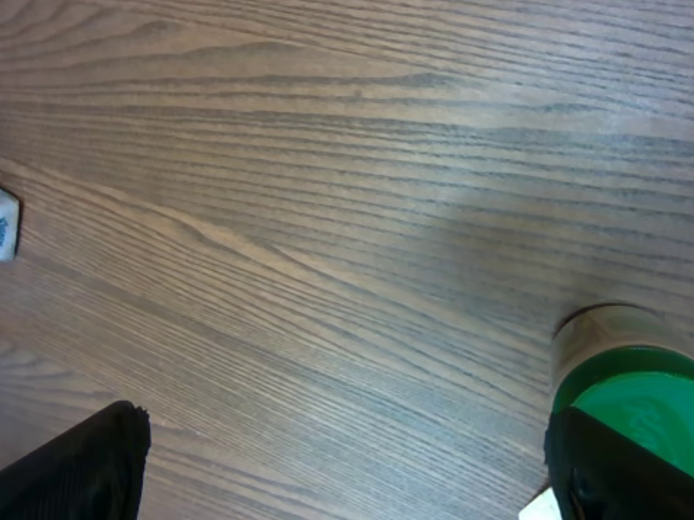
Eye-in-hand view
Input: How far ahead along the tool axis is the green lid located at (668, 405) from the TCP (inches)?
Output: Roughly 2.2 in ahead of the tips.
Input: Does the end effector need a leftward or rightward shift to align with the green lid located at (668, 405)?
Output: Right, that's it.
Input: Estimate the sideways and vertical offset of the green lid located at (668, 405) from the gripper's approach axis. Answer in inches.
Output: It's 4.3 in right and 1.8 in down in the gripper's frame.
